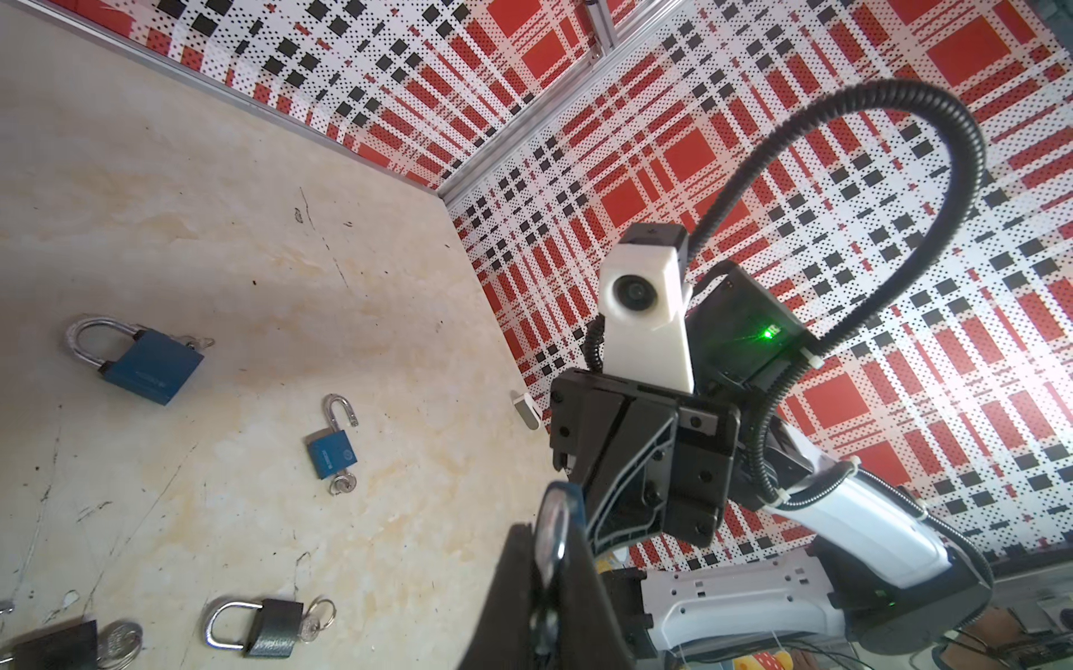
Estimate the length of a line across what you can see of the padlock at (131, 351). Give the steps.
Real size ~ 4.4 cm
Edges: (117, 385), (142, 326)
Size in pixels = sqrt((142 - 117)**2 + (385 - 326)**2) = 64 px
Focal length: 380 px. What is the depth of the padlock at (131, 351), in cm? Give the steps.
Distance from the camera = focal length * real size / size in pixels = 380 * 4.4 / 64 = 26.1 cm
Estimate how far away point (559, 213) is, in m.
0.811
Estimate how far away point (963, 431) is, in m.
0.570
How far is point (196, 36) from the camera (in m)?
0.459
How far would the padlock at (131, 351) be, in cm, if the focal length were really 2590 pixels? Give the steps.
Distance from the camera = focal length * real size / size in pixels = 2590 * 4.4 / 64 = 178.1 cm
